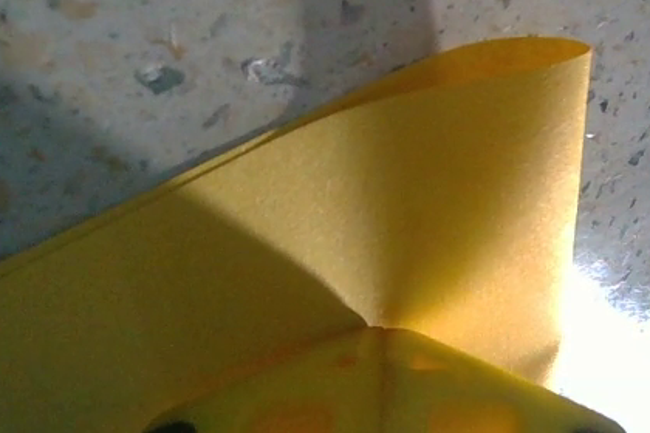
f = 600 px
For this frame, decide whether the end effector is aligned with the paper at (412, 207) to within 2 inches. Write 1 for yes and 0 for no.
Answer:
1
